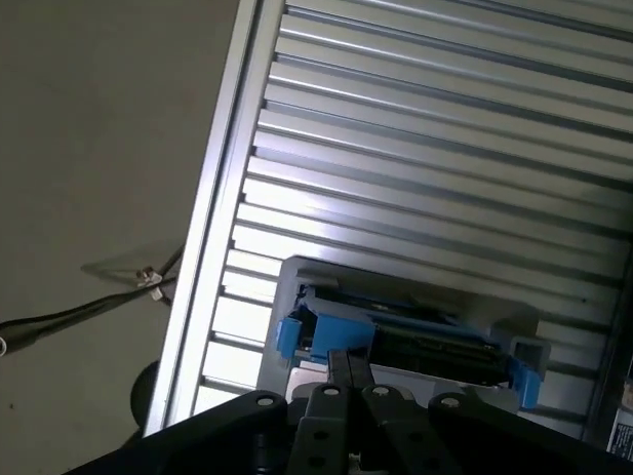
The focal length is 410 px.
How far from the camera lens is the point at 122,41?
1.131 meters

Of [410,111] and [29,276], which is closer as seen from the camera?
[410,111]

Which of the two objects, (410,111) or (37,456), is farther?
(37,456)

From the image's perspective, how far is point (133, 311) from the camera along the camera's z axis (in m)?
1.123

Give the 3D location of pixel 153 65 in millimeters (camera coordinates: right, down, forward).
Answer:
(-455, -481, 1128)

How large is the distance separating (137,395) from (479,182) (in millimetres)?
1087

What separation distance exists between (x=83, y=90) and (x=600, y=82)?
1.228 meters

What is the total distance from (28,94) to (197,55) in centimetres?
49.6

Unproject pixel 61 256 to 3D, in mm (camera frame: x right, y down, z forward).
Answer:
(-717, 55, 1124)

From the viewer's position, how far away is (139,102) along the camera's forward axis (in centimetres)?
112.6

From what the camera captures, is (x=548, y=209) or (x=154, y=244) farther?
(x=154, y=244)

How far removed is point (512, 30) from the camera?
0.333 meters

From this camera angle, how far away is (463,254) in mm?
334

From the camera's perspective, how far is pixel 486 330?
33.2cm

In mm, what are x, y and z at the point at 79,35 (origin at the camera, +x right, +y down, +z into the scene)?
(-668, -570, 1134)

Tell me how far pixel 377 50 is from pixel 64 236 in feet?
3.622

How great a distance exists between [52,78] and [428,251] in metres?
1.245

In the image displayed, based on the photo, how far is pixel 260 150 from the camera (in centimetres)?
33.9

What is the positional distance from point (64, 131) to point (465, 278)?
1.197 metres

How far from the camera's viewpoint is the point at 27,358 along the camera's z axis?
1127mm

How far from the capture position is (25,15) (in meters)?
1.141
